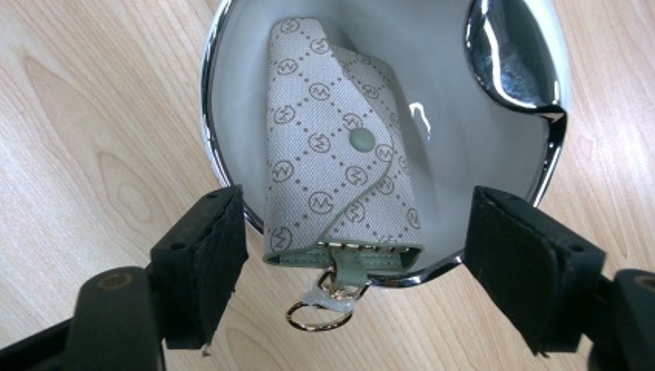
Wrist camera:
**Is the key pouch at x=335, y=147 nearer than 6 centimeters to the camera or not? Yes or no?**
no

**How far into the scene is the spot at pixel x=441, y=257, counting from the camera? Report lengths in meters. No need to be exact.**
Somewhere near 0.13 meters.

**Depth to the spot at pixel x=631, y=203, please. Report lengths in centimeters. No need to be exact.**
Around 26 centimeters.

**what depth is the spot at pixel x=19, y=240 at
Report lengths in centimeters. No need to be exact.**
Roughly 18 centimeters from the viewpoint.

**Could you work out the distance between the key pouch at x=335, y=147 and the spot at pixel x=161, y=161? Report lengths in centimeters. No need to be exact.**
That's roughly 11 centimeters.

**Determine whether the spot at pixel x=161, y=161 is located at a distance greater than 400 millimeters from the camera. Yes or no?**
no

